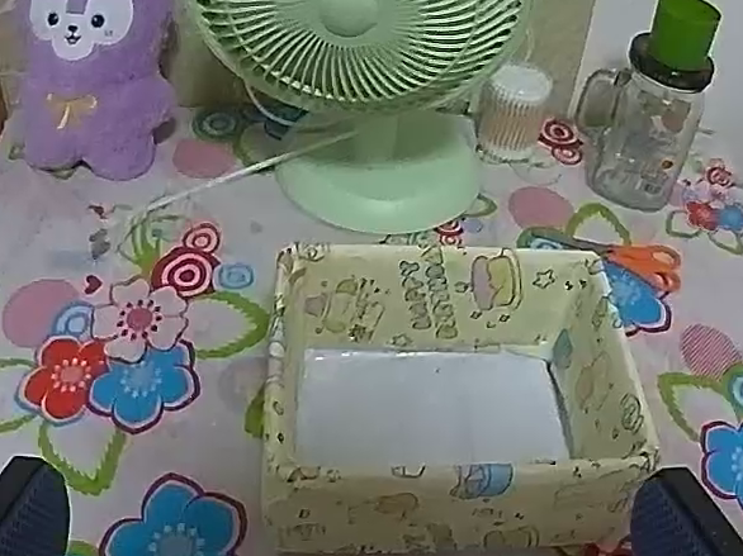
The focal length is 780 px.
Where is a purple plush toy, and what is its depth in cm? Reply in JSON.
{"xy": [94, 95], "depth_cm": 59.7}
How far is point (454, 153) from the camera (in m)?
0.663
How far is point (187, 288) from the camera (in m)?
0.561
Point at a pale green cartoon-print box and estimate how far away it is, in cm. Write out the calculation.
Position in the image: (488, 302)
Opposite edges: (459, 248), (459, 549)
Apparent span = 549 - 248 = 301 px
Real span: about 17.6 cm
Distance = focal length * real span / apparent span = 780 * 17.6 / 301 = 45.6 cm
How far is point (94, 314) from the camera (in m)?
0.538
